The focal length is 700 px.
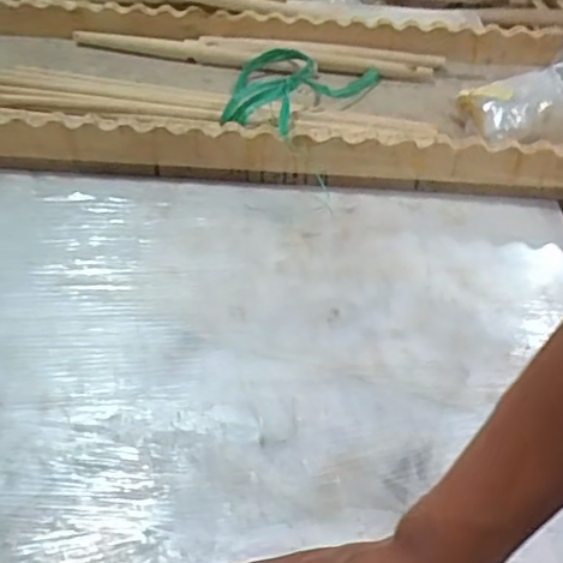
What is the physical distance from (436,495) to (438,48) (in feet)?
2.67

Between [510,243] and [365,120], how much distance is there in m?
0.26

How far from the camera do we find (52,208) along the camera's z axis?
0.81m

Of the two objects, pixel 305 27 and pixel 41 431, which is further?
pixel 305 27

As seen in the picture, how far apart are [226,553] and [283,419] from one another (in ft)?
0.42

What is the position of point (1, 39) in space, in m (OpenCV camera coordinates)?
(-0.430, -0.372, 1.077)

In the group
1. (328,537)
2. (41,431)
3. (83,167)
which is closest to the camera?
(328,537)

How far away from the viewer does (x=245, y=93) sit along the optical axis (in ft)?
2.87

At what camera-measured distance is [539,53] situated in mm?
1114

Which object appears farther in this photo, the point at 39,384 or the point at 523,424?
the point at 39,384

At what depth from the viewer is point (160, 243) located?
2.529 ft

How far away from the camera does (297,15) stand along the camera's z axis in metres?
1.10

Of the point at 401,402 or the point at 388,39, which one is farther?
the point at 388,39

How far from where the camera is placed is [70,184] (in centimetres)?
84.8

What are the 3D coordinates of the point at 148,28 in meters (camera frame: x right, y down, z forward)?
(-0.204, -0.387, 1.074)

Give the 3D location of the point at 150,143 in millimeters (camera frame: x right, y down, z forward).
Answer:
(-156, -164, 833)

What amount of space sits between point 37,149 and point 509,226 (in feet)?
1.89

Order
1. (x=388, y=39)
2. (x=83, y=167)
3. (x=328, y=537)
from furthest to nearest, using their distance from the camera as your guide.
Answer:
1. (x=388, y=39)
2. (x=83, y=167)
3. (x=328, y=537)

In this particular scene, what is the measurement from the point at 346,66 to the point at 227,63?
179 millimetres

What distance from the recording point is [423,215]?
0.84 m

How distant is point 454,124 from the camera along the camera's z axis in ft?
3.10

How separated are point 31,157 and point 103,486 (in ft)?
1.54

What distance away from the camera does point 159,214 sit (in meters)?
0.81
